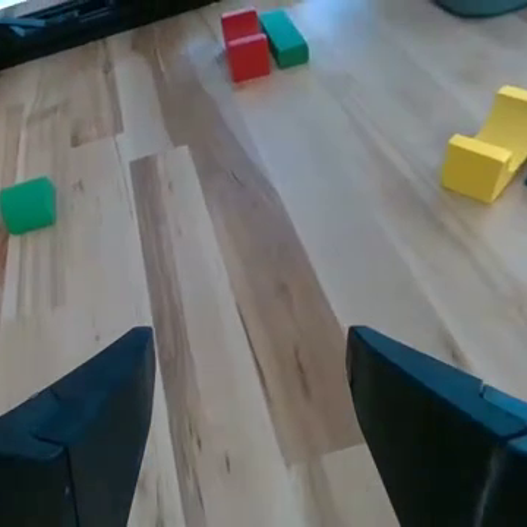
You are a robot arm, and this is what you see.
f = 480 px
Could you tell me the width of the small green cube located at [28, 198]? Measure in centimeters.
3.4 cm
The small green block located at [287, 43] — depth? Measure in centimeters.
37.0 cm
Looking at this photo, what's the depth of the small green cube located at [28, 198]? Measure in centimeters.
31.1 cm
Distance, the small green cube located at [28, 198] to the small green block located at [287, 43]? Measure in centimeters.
22.8 cm
